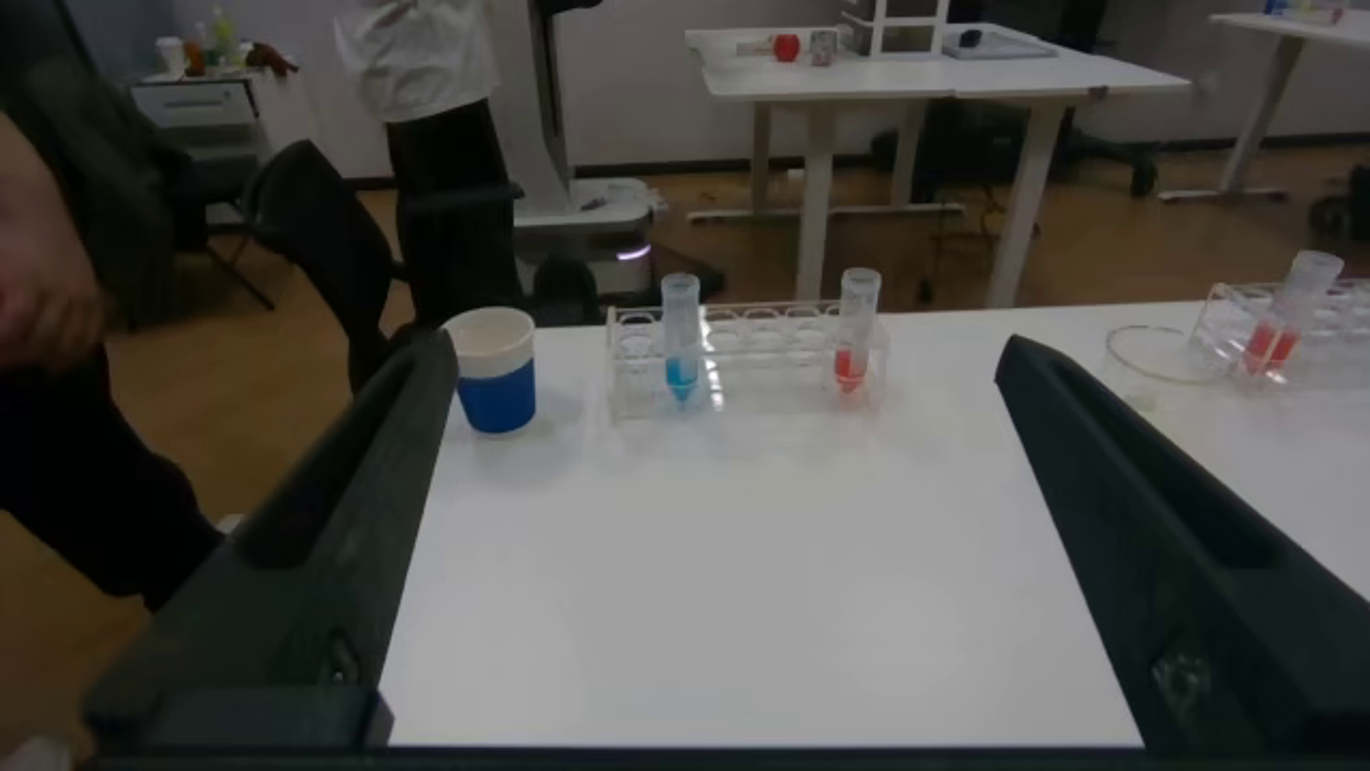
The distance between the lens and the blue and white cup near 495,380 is 54.4 cm.
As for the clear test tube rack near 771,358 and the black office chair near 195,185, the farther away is the black office chair.
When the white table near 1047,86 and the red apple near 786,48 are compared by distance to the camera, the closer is the white table.
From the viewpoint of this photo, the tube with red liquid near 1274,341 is 59.3 cm away.
